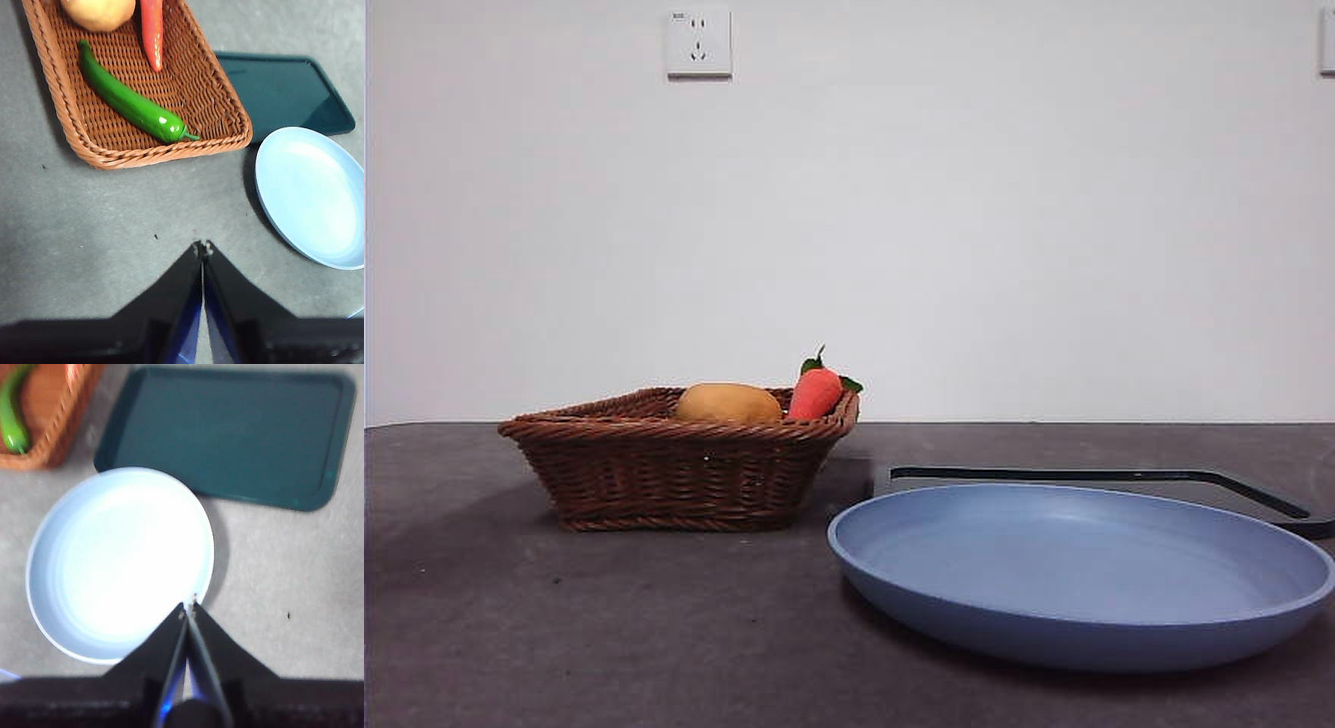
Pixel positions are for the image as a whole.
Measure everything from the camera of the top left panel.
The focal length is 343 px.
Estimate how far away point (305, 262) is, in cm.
39.8
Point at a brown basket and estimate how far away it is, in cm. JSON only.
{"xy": [67, 113], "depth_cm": 28.8}
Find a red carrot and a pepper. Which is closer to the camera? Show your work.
Red carrot: pixel (151, 31), depth: about 41.0 cm
Pepper: pixel (130, 98), depth: about 35.0 cm
Compare the depths: 35.0 < 41.0
Closer: pepper
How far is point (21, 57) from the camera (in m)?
0.366
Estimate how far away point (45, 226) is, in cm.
29.5
